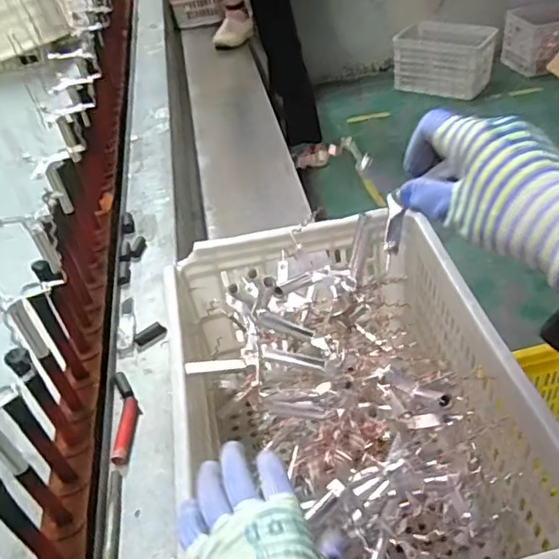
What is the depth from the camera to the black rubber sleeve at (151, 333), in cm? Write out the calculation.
Edges: (135, 344), (165, 326)
Real size parallel to the image plane ≈ 4.9 cm
Apparent size = √((165 - 135)² + (344 - 326)²) = 35 px
Focal length ≈ 570 px
Depth = focal length × real size / apparent size = 570 × 4.9 / 35 = 79.8 cm
